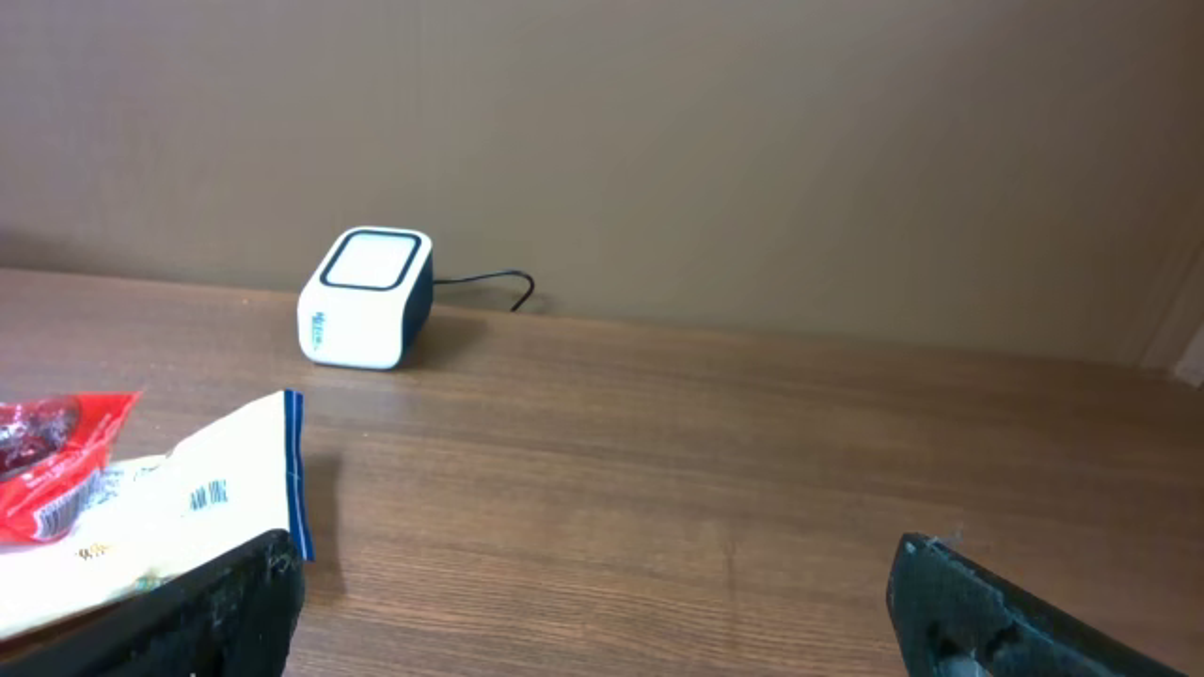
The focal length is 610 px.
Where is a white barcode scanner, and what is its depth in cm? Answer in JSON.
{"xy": [369, 288], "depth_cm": 50.2}
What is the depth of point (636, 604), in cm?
31.1
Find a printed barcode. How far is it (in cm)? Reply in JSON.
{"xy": [211, 495], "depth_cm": 30.2}
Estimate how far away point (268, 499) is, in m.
0.311
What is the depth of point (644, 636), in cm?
29.4
